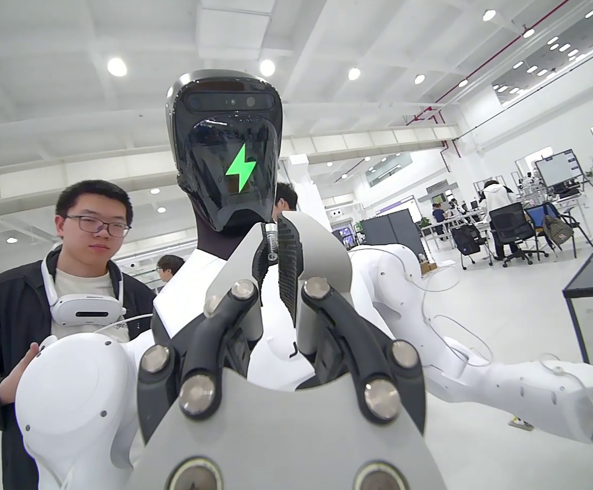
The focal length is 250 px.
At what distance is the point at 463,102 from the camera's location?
6457 mm

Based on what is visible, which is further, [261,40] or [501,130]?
[501,130]

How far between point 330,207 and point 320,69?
132.12 inches

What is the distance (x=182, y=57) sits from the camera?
3458mm

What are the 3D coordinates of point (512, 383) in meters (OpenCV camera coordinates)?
(0.348, 0.225, 0.386)

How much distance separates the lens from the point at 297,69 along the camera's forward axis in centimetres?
417.3

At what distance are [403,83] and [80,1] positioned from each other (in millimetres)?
5898

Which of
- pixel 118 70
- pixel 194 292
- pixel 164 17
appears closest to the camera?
pixel 194 292

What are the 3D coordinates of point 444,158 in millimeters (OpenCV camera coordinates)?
(4086, -2388, 6604)

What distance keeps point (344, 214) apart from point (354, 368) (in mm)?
6874

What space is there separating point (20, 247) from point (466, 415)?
7982mm

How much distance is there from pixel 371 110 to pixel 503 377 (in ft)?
21.795

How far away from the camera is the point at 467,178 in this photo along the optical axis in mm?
6431

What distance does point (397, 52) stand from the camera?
14.549ft

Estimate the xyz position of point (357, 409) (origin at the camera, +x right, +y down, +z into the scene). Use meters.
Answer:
(0.014, 0.038, 0.058)

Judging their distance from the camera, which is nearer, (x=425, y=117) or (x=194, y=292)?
(x=194, y=292)

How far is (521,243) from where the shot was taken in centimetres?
358.7

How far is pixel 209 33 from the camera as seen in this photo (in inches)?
127.43

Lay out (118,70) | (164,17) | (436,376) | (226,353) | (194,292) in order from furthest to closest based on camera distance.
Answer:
(118,70)
(164,17)
(436,376)
(194,292)
(226,353)

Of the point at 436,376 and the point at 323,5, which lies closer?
the point at 436,376

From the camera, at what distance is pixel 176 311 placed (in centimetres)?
28.2

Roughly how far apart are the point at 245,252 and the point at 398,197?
7.058 metres

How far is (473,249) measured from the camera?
399.1 cm
